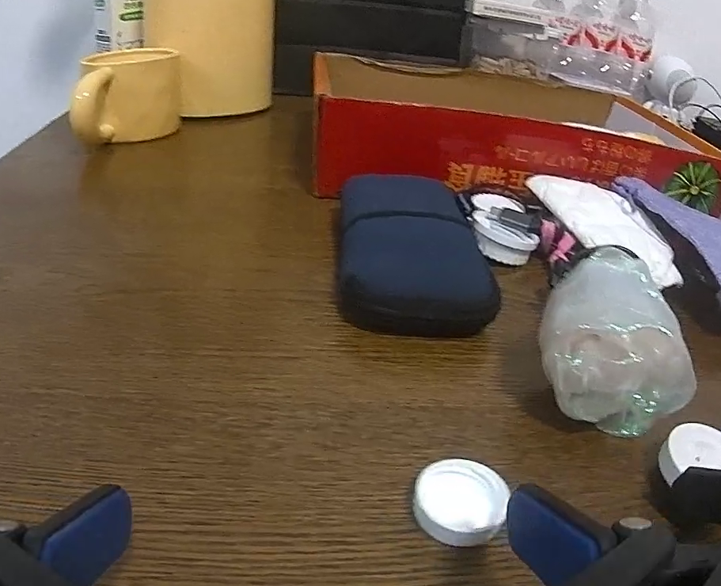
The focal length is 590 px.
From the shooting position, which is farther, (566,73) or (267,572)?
(566,73)

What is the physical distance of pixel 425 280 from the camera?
0.844ft

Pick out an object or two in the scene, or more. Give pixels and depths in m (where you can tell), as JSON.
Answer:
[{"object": "crumpled clear plastic bottle", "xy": [613, 342]}, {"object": "white bottle cap", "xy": [461, 500], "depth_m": 0.173}, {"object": "brown table", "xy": [87, 330], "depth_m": 0.248}, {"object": "navy case", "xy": [413, 255], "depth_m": 0.273}, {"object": "open red box", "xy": [483, 148], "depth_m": 0.382}]

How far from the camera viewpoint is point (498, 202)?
38.0 cm

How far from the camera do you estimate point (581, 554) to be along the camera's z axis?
3.86 inches

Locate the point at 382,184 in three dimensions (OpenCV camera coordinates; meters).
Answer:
(0.013, -0.063, 0.340)

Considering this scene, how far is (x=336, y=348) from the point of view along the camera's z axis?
25.5 cm

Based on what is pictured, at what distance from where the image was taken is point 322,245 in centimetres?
34.0

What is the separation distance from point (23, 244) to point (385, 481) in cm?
26.3

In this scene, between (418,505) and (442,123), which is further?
(442,123)

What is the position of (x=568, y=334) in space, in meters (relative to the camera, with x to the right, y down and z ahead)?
(0.075, 0.014, 0.203)

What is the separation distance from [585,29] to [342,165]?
57.8 cm

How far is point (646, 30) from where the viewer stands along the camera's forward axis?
0.76 metres

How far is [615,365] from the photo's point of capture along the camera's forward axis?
19.4 centimetres

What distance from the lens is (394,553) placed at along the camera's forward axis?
16.5cm

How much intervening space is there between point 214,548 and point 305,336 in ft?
0.38

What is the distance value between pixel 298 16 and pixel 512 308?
0.53 metres

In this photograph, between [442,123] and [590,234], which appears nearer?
[590,234]
